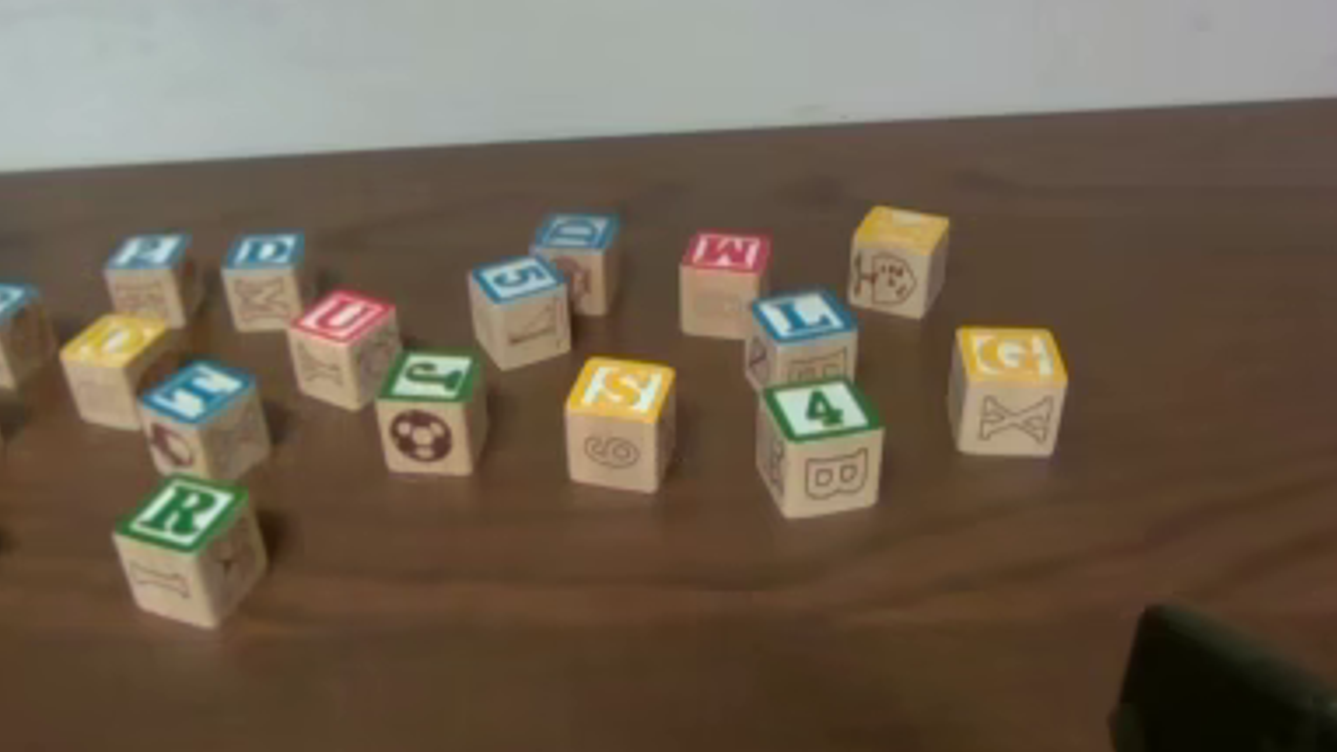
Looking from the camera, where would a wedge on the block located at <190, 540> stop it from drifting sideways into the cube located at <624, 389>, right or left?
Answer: right
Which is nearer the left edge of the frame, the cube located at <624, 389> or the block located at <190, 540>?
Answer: the block
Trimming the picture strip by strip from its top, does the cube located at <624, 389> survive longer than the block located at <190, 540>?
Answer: no
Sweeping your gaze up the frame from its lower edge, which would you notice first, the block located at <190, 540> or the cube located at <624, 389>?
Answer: the block
